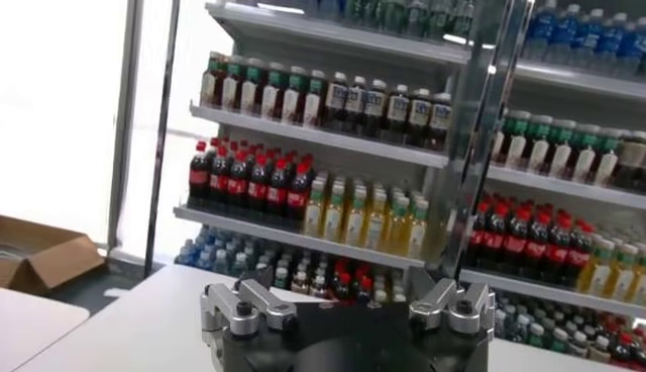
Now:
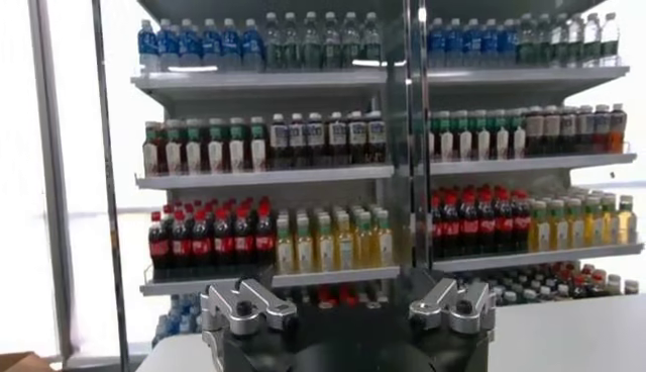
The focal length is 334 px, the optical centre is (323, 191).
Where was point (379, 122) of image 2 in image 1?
[445, 107]
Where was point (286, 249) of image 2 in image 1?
[314, 211]
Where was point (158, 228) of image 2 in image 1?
[201, 159]
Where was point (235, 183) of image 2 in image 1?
[282, 133]
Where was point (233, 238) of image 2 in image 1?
[267, 186]
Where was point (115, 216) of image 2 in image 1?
[164, 135]
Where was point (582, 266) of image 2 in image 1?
[636, 325]
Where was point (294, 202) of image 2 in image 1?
[336, 168]
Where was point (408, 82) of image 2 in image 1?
[491, 69]
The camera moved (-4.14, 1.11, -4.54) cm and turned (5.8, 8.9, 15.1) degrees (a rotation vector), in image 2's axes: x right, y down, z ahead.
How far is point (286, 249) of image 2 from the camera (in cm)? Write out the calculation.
In image 1: (314, 211)
Lens distortion: small
With the camera's turn undone = (314, 211) rotated by (-5.8, -8.9, -15.1) degrees = (272, 254)
Shift in x = 272 - 286 = -14 px
Pixels from centre = 272 - 323 = -51 px
Depth = (focal length * move right - pixels from centre * move ahead) / shift = (334 * (-4.14) - (-51) * (-4.54)) / (-14) = (-1382.76 - 231.54) / (-14) = -1614.3 / (-14) = 115.3 cm
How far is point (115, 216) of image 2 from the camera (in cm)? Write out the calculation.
In image 1: (164, 135)
Lens distortion: small
With the camera's turn undone = (164, 135) rotated by (-5.8, -8.9, -15.1) degrees = (91, 220)
Shift in x = 91 - 115 = -24 px
Pixels from centre = 91 - 323 = -232 px
Depth = (focal length * move right - pixels from centre * move ahead) / shift = (334 * (-4.14) - (-232) * (-4.54)) / (-24) = (-1382.76 - 1053.28) / (-24) = -2436.04 / (-24) = 101.5 cm
